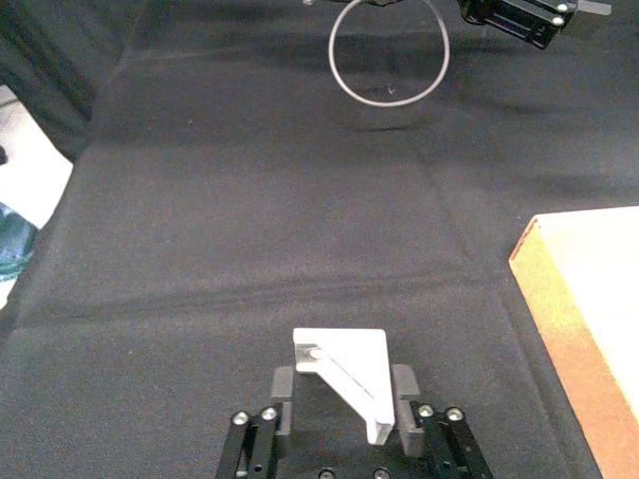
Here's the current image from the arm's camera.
Identify the one closer to the camera: the spot at (76,245) or the iron @ (343,372).
A) the iron @ (343,372)
B) the spot at (76,245)
A
what is distance of the spot at (527,437) to the camera
A) 3 centimetres
B) 11 centimetres
C) 19 centimetres
D) 6 centimetres
C
Is it the spot at (223,403) or the spot at (634,81) that's closer to the camera?
A) the spot at (634,81)
B) the spot at (223,403)
B
What's the distance from my viewpoint to the spot at (401,48)?
A) 61 centimetres
B) 149 centimetres
C) 95 centimetres
D) 39 centimetres
D
how far away is the spot at (255,244) from the camera in this shot
A) 43 centimetres
B) 25 centimetres
C) 72 centimetres
B
How far apart, point to point, are the iron @ (343,372) and the spot at (76,245)?
A) 19 centimetres
B) 6 centimetres
C) 10 centimetres
A
camera to the spot at (411,395) distance pls
A) 8 centimetres
B) 4 centimetres
C) 2 centimetres
D) 16 centimetres
D
How far do you reckon the spot at (401,48) is from the spot at (223,403)?
A) 54 centimetres
B) 34 centimetres
B
